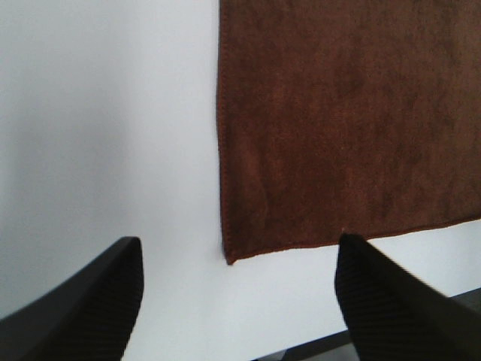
how to center the jaws on the towel located at (346, 128)? left or right, up or down, how much Answer: 7.3 cm right, 0.7 cm up
